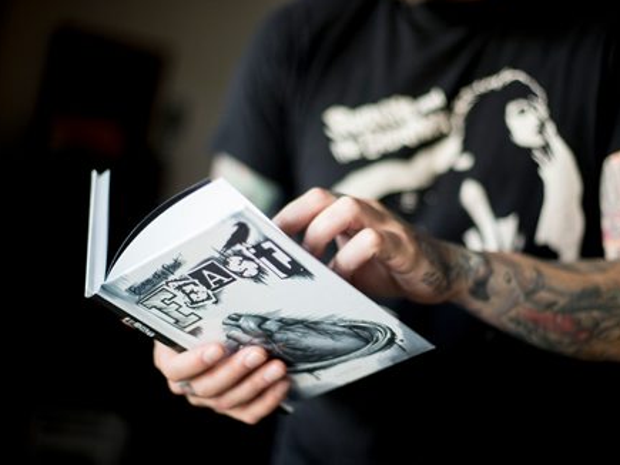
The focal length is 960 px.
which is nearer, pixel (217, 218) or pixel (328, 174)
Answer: pixel (217, 218)
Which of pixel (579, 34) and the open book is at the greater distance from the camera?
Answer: pixel (579, 34)
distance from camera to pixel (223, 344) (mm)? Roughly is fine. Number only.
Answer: 682
